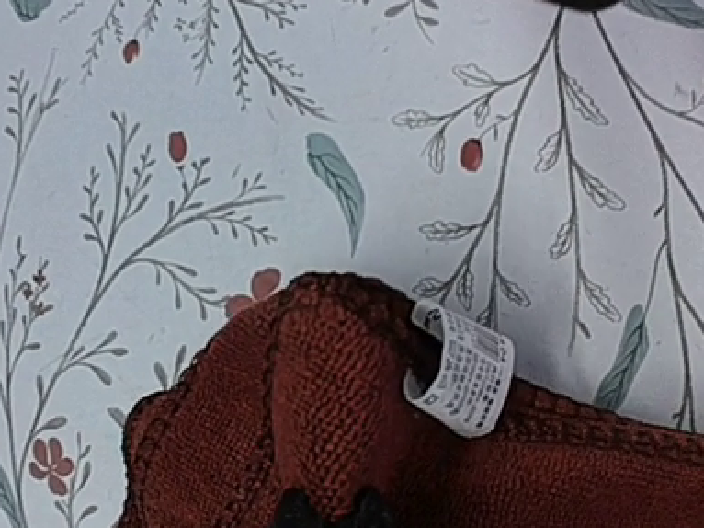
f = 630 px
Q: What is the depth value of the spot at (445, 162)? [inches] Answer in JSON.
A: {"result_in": 5.9}
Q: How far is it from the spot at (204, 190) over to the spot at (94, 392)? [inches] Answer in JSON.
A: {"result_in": 2.5}
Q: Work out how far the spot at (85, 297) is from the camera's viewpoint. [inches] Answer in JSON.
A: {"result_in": 6.4}
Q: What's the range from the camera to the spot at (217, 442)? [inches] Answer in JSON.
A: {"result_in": 4.4}
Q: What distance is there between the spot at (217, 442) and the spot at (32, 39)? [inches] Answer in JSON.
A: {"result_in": 5.8}
